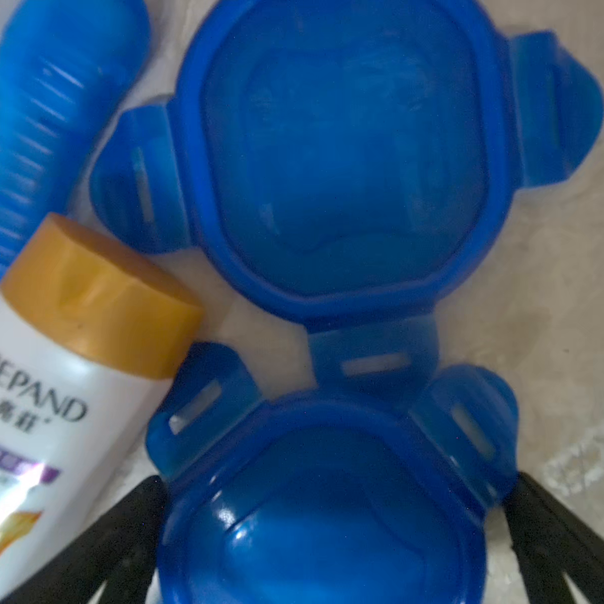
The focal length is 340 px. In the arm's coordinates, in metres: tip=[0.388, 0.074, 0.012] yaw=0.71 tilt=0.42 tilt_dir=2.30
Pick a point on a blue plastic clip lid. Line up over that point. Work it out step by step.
Blue plastic clip lid: pixel (323, 549)
Going straight down, the gripper lands at: (334, 494)
Error right in the picture ≈ -0.003 m
Error up in the picture ≈ -0.002 m
Picture right, in the arm's axes = (cos(yaw), sin(yaw)) = (cos(0.71), sin(0.71)) = (0.758, 0.652)
Picture up, in the arm's axes = (-sin(yaw), cos(yaw)) = (-0.652, 0.758)
Move = error right · picture right + error up · picture up = -0.003 · (0.758, 0.652) + (-0.002) · (-0.652, 0.758) = (-0.001, -0.003) m
New position = tip + move = (0.388, 0.074) + (-0.001, -0.003) = (0.387, 0.071) m
Length of the move = √((-0.001)² + (-0.003)²) = 0.003 m
Lined up already (within 0.02 m)? 0.003 < 0.02, so yes
